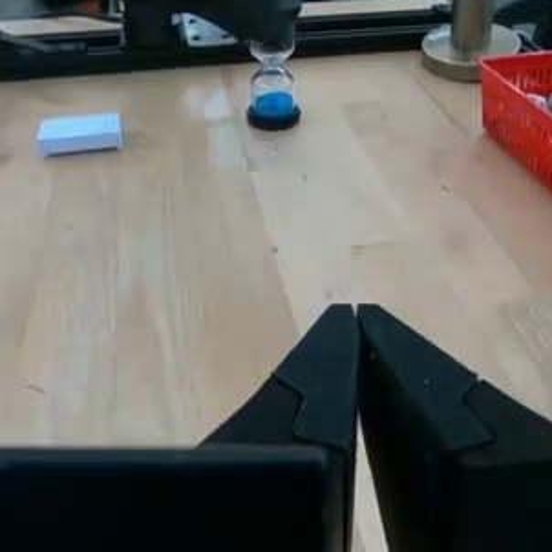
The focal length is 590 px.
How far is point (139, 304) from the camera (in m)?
0.33
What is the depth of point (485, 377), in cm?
29.1
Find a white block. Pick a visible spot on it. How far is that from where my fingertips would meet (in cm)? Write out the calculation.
Where the fingertips would meet: at (352, 327), depth ~ 10.9 cm
White block: at (70, 134), depth ~ 44.9 cm
Ahead = object depth - fingertip depth = 44.9 - 10.9 = 34.0 cm
Right of the fingertips ~ -18.1 cm
Down from the fingertips ~ -8.9 cm
Total distance = sqrt(ahead**2 + right**2 + down**2) = sqrt(34.0**2 + (-18.1)**2 + (-8.9)**2) = 39.5 cm
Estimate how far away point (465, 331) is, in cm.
31.5
